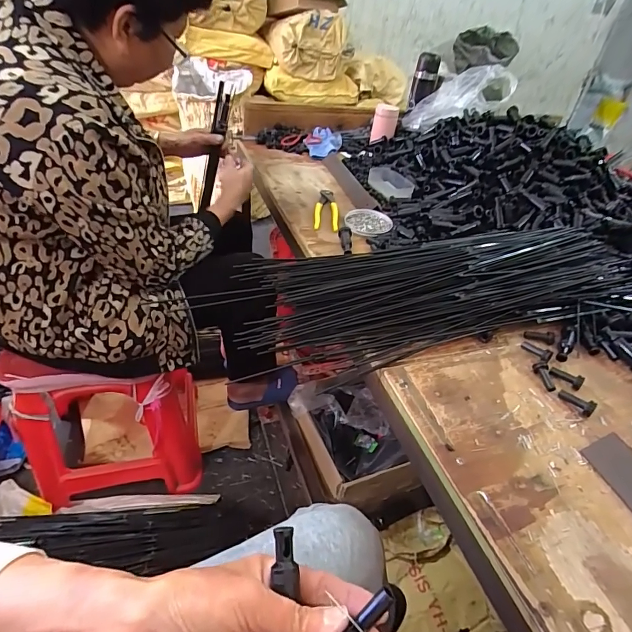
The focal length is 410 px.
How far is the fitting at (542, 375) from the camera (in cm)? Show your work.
Opposite edges: (539, 361), (550, 392)
True span across the line of sight ≈ 4.1 cm
Span in pixels = sqrt((550 - 539)^2 + (392 - 361)^2) = 33 px
Depth = focal length * true span / span in pixels = 410 * 4.1 / 33 = 50.9 cm
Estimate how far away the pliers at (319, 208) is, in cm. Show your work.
Opposite edges: (320, 190), (319, 228)
True span across the line of sight ≈ 7.5 cm
Span in pixels = sqrt((320 - 319)^2 + (228 - 190)^2) = 38 px
Depth = focal length * true span / span in pixels = 410 * 7.5 / 38 = 80.9 cm
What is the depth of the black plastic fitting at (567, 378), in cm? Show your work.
Opposite edges: (551, 367), (581, 386)
True span across the line of sight ≈ 4.6 cm
Span in pixels = sqrt((581 - 551)^2 + (386 - 367)^2) = 36 px
Depth = focal length * true span / span in pixels = 410 * 4.6 / 36 = 52.4 cm
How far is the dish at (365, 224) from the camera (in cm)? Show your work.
Opposite edges: (344, 223), (393, 223)
True span across the line of sight ≈ 9.4 cm
Span in pixels = 393 - 344 = 49 px
Depth = focal length * true span / span in pixels = 410 * 9.4 / 49 = 78.7 cm
